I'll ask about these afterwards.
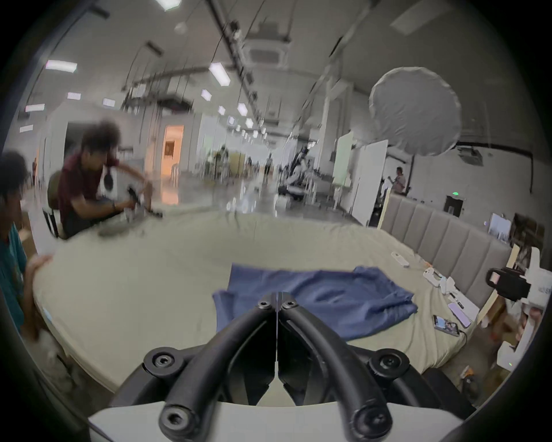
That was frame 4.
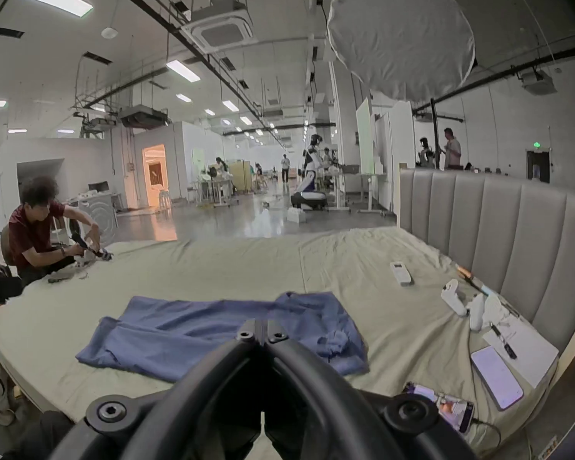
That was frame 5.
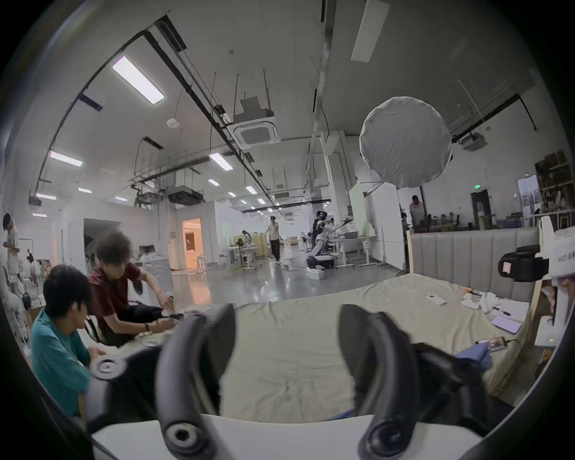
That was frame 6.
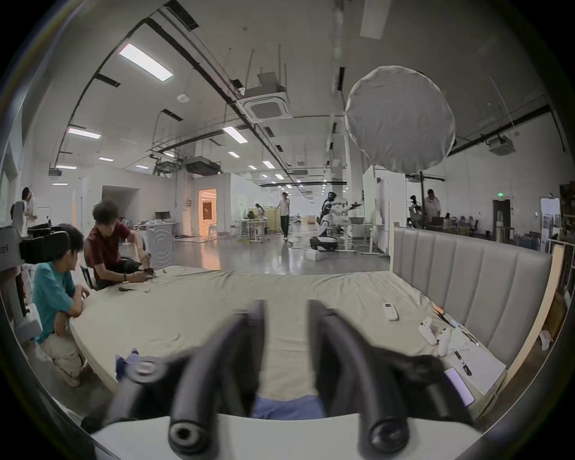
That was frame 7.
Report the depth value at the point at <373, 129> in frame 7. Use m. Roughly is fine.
1.0m.
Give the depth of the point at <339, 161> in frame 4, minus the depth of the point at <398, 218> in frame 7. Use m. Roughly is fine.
1.5m.
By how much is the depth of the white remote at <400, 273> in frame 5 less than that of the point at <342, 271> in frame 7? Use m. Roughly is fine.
2.0m.
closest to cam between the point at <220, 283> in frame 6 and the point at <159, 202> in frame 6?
The point at <220, 283> in frame 6.
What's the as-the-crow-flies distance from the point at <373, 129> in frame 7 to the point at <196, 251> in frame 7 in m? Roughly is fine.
4.8m.
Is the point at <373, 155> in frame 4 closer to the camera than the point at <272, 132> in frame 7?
Yes.
